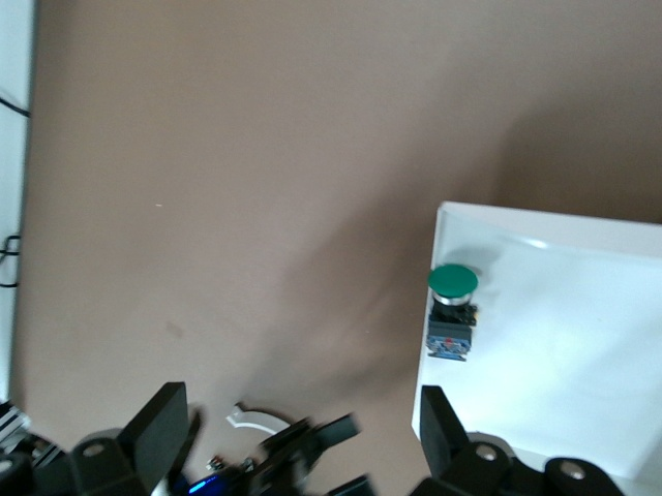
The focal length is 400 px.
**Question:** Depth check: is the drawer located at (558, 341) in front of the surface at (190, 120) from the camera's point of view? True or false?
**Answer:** True

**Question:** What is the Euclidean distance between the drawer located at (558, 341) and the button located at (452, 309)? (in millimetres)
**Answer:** 100 mm

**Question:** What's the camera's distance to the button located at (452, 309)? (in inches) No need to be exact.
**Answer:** 12 in

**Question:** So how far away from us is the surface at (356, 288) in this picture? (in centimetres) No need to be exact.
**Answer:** 46 cm

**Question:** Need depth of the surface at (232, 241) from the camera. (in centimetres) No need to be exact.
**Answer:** 49 cm

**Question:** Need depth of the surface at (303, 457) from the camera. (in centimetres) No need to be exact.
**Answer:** 34 cm

